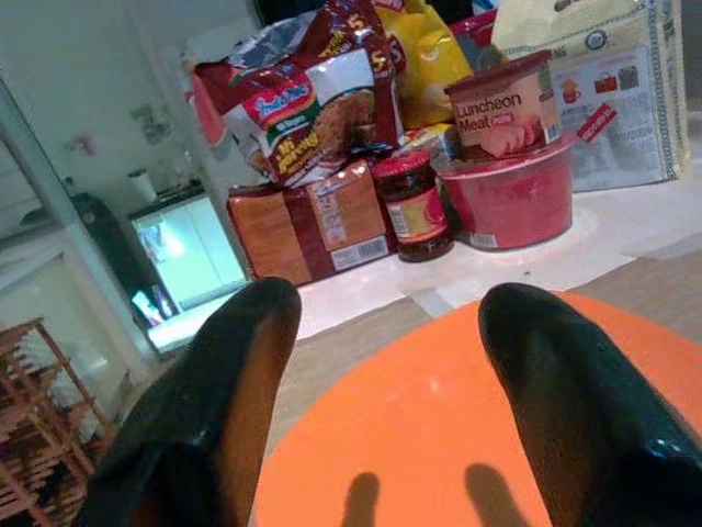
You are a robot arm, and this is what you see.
Could you tell me whether the luncheon meat tin would fit into a gap 20 centimetres wide? Yes
Is the round orange plate or is the luncheon meat tin the farther one from the camera? Tell me briefly. The luncheon meat tin is farther.
Estimate the true distance between the round orange plate and the luncheon meat tin. Tell me briefly. I'd say 29.5 centimetres.
